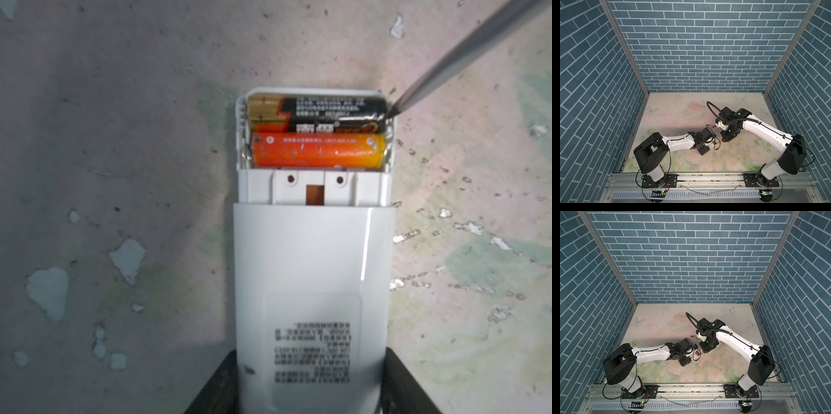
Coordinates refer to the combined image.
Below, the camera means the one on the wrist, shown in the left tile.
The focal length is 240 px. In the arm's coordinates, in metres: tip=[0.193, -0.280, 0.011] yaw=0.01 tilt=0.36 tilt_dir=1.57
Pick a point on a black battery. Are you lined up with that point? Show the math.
Black battery: at (316, 113)
Spot straight below the gripper: (306, 359)
Offset right in the image ≈ 0.003 m
Offset up in the image ≈ 0.084 m
Image right, in the arm's axes = (cos(yaw), sin(yaw)) = (cos(0.01), sin(0.01)) = (1.000, 0.010)
Image up, in the arm's axes = (-sin(yaw), cos(yaw)) = (-0.010, 1.000)
Move = offset right · image right + offset up · image up = 0.003 · (1.000, 0.010) + 0.084 · (-0.010, 1.000) = (0.002, 0.084) m
New position = tip + move = (0.193, -0.280) + (0.002, 0.084) = (0.195, -0.196) m
Distance to move = √(0.002² + 0.084²) = 0.084 m
Lined up (within 0.02 m)? 0.084 ≥ 0.02, so no
